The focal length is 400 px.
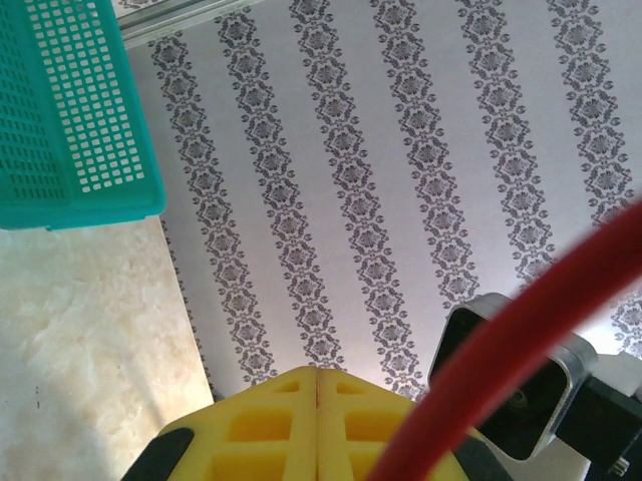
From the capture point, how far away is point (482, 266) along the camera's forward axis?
68.8cm

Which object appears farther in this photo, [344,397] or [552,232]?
[552,232]

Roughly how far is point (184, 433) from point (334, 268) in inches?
26.14

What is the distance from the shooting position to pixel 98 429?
44.0 cm

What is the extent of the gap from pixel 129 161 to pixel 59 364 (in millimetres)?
245

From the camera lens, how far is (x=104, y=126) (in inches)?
19.03

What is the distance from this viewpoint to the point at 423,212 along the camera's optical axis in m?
0.69

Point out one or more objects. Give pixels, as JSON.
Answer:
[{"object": "red cable", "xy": [522, 332]}]

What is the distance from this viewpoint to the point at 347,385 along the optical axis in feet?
0.27

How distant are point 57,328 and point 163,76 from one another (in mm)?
502

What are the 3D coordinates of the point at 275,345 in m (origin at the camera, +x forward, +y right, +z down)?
(0.756, -0.075, 0.194)

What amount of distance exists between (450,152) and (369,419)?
667 millimetres

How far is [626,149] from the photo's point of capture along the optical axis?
63.2cm

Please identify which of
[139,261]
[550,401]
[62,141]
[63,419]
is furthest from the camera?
[139,261]

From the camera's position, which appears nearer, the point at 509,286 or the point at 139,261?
the point at 139,261

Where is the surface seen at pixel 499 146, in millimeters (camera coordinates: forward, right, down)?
(660, 311, -163)

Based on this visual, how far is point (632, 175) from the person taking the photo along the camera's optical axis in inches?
25.01

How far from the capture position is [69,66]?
476mm
